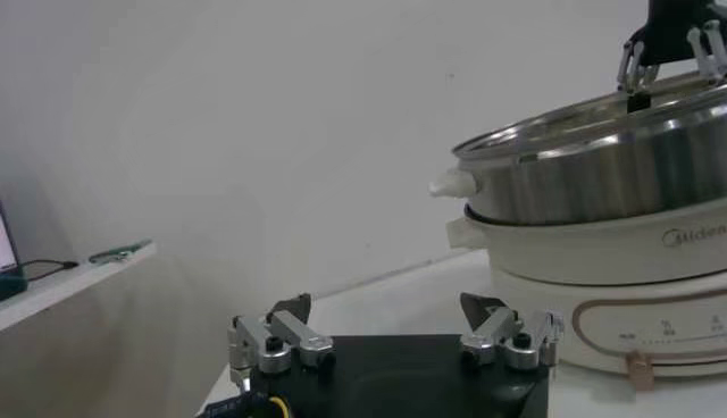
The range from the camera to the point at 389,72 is 26.6 inches.
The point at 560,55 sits 26.0 inches from the camera.
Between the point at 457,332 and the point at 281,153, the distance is 17.6 inches.
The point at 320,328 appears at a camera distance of 24.5 inches.
